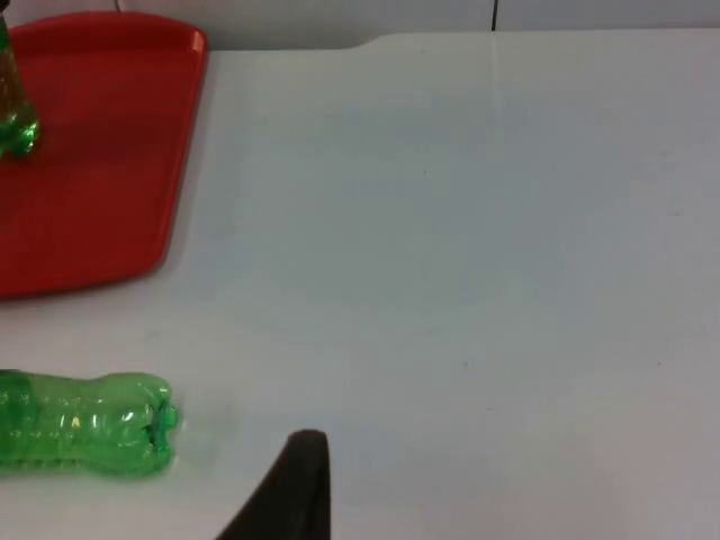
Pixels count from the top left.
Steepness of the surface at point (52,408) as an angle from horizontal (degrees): 22 degrees
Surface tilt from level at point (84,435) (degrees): 38 degrees
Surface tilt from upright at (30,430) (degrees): 44 degrees
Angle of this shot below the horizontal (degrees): 48 degrees
